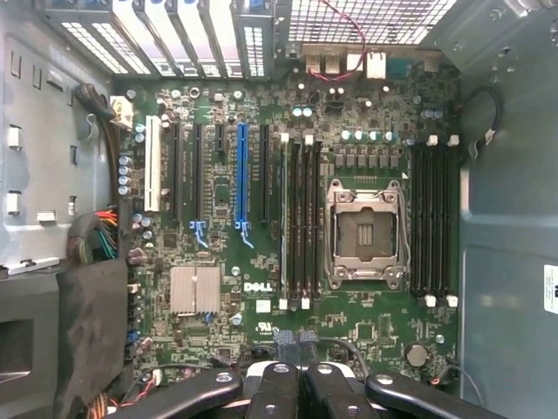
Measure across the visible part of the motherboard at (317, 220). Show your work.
Real size ≈ 26.7 cm
Edges: (133, 220), (417, 220)
Apparent size = 417 - 133 = 284 px
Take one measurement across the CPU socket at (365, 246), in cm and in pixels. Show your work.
Real size ≈ 8.5 cm
Edges: (365, 189), (365, 279)
Apparent size = 279 - 189 = 90 px
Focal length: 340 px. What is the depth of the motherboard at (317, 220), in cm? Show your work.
Distance from the camera = focal length × real size / apparent size = 340 × 26.7 / 284 = 32.0 cm
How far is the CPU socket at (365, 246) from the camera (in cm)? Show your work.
Distance from the camera = focal length × real size / apparent size = 340 × 8.5 / 90 = 32.1 cm
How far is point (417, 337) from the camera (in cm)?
33.1
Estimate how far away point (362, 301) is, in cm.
33.0
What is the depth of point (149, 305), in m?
0.32
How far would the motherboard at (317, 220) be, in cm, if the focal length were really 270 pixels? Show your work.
Distance from the camera = focal length × real size / apparent size = 270 × 26.7 / 284 = 25.4 cm
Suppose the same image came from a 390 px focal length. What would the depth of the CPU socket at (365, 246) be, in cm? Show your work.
Distance from the camera = focal length × real size / apparent size = 390 × 8.5 / 90 = 36.8 cm
